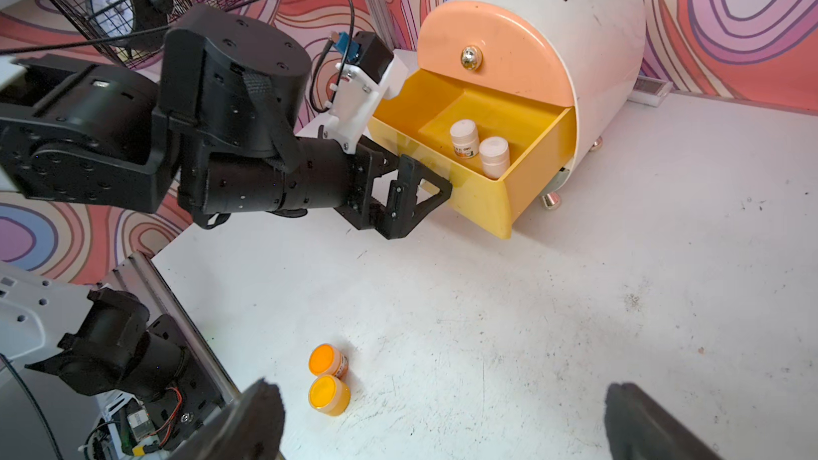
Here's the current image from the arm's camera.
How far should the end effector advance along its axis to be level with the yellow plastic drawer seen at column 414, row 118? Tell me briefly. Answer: About 43.1 cm along the axis.
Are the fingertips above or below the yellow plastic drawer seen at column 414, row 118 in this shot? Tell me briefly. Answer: In the shot, the fingertips are below the yellow plastic drawer seen at column 414, row 118.
